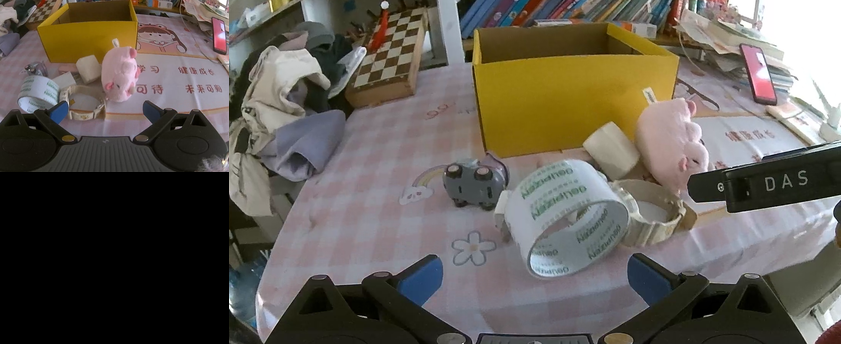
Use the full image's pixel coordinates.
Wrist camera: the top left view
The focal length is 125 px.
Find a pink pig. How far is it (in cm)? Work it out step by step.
Pixel: (120, 76)
Edge pixels: (120, 47), (120, 102)
Size in pixels = 102 - 47 = 55 px
True size ~ 10.5 cm
Distance from the camera = focal length * true size / size in pixels = 125 * 10.5 / 55 = 23.9 cm
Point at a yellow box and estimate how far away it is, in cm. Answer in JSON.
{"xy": [90, 36], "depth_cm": 26.6}
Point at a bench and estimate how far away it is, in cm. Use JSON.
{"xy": [181, 79], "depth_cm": 26.9}
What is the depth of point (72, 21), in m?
0.456
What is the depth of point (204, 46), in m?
0.367
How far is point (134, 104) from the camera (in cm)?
23.6
